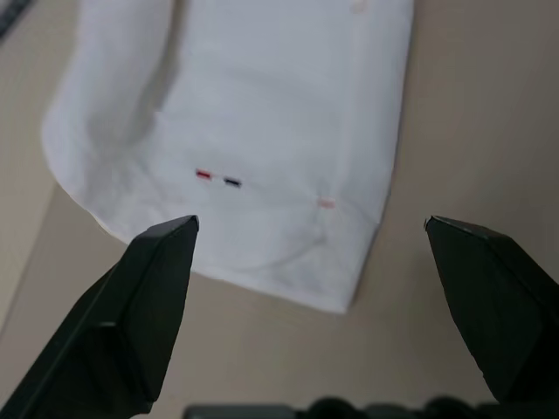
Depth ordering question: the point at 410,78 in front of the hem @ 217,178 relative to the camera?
yep

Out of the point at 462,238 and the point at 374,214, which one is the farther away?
the point at 374,214

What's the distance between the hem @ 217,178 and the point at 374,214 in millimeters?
about 98 millimeters

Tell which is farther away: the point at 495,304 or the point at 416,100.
the point at 416,100

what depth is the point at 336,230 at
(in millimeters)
about 165 millimeters

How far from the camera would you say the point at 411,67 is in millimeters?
about 180 millimeters

